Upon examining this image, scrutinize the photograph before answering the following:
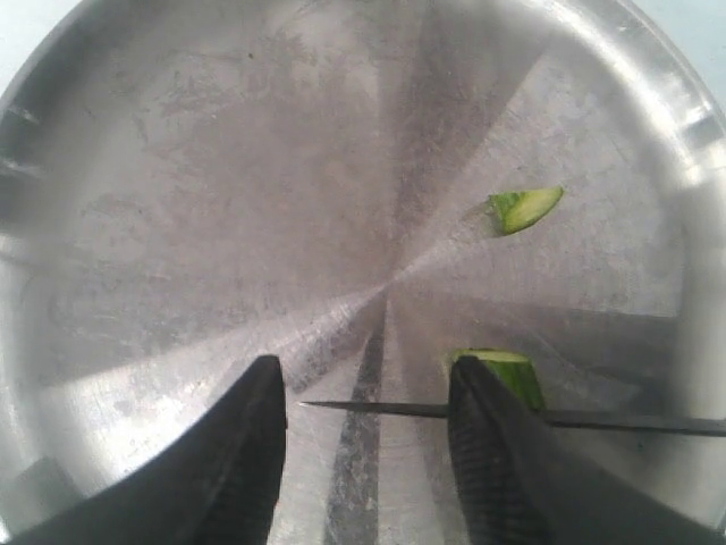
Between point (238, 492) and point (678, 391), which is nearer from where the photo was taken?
point (238, 492)

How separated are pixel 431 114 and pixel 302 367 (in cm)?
9.4

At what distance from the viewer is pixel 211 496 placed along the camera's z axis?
69mm

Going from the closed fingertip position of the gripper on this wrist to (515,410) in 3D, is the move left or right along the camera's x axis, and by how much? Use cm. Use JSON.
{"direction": "right", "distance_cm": 2.4}

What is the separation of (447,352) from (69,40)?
0.516 feet

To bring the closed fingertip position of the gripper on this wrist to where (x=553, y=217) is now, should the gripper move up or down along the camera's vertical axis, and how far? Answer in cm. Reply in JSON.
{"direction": "up", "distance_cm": 4.2}

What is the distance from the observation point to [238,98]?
187 mm

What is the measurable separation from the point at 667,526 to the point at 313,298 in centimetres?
12.7

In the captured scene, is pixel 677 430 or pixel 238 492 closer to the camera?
pixel 238 492

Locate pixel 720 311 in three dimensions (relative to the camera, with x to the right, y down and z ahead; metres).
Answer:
(0.119, 0.021, 0.186)

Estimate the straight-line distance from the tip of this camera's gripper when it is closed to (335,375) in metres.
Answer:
0.057

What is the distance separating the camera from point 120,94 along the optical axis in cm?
18.3

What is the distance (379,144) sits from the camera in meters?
0.188

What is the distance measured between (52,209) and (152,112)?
43 mm

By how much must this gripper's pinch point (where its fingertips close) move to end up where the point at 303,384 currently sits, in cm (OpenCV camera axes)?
(-2.0, 1.1, 5.4)

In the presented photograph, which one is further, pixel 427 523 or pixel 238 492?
pixel 427 523

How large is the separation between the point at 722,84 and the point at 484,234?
0.361 ft

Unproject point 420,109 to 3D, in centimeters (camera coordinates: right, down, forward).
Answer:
(2.0, -4.7, 19.0)

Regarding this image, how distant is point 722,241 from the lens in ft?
0.643

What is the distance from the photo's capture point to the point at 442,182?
187 mm

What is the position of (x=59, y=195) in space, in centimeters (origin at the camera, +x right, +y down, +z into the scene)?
(-9.4, -1.6, 17.6)

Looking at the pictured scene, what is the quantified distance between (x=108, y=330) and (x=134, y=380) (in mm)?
17

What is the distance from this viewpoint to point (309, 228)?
0.596ft

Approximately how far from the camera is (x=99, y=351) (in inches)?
6.74

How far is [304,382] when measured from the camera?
0.571ft
